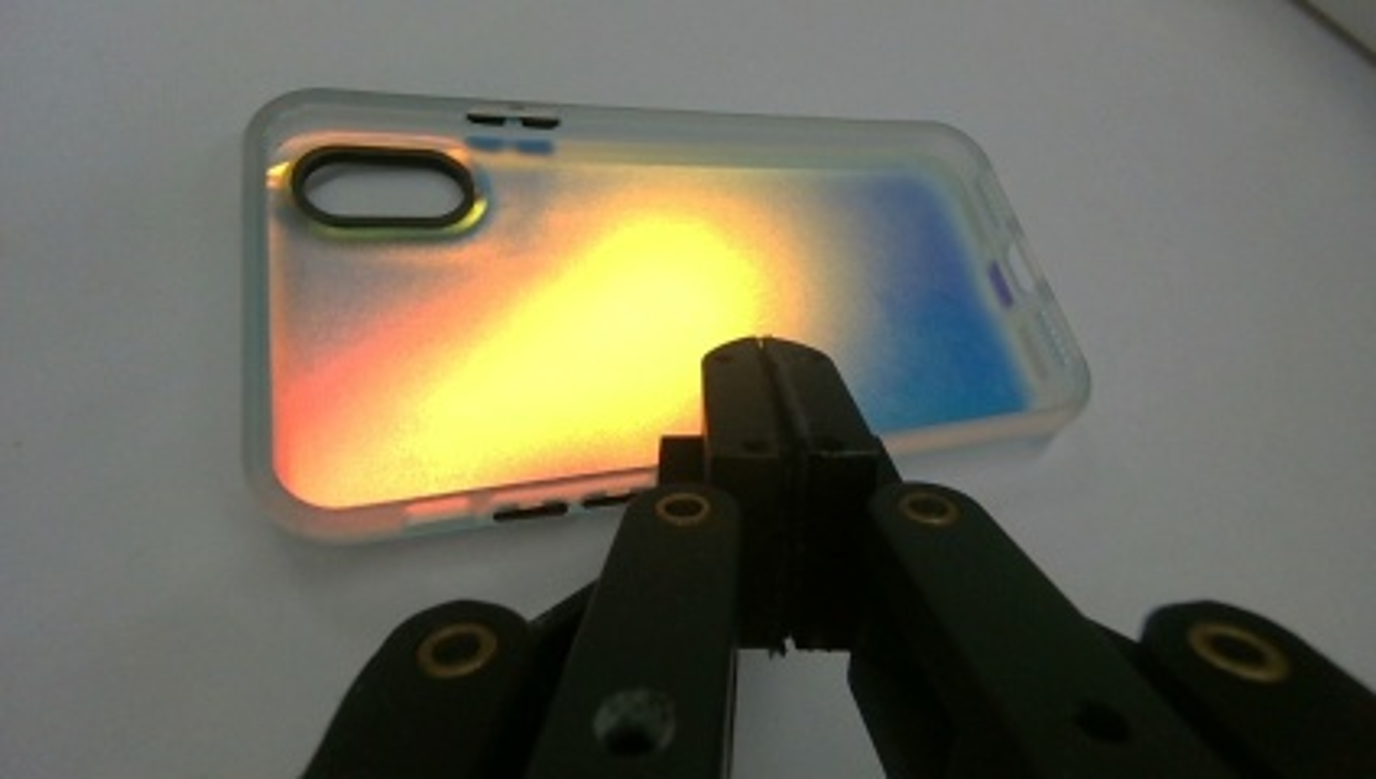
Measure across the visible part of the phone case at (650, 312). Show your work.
Actual size ≈ 16.0 cm
Edge pixels: (249, 317), (1057, 307)
Size in pixels = √((1057 - 249)² + (317 - 307)²) = 808 px
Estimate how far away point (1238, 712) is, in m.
0.050
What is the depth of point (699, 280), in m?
0.136
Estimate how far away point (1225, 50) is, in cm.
22.7
